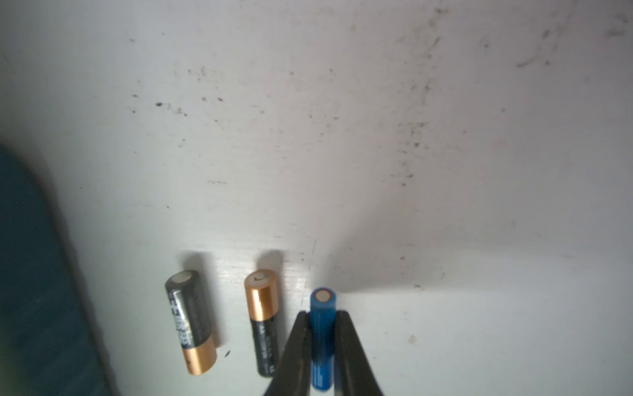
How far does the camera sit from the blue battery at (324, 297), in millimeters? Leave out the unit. 86
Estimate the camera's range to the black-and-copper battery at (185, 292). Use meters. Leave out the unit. 0.099
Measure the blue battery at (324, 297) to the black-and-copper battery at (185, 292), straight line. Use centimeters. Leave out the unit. 6.3
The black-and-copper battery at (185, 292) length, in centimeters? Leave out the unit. 5.1
